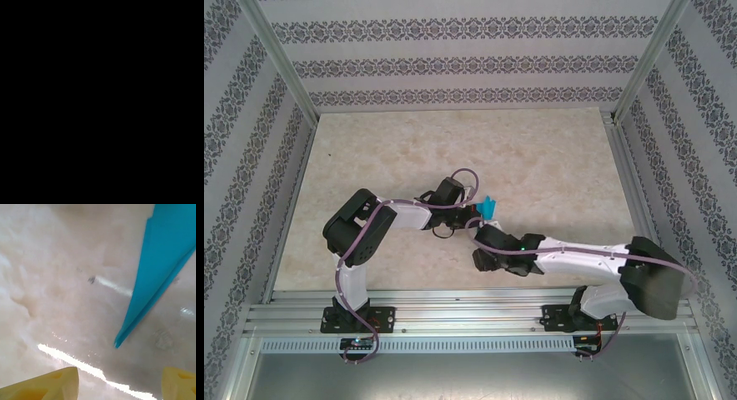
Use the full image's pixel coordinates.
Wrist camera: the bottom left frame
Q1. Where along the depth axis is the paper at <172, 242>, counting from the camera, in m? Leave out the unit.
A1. 0.124

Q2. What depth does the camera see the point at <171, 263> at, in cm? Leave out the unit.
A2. 12.3

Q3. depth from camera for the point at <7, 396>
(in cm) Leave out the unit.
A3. 6.6

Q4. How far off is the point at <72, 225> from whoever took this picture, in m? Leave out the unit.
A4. 0.148

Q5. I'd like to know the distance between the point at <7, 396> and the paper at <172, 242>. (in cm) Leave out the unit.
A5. 12.4

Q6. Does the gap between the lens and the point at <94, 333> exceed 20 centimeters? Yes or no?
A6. No

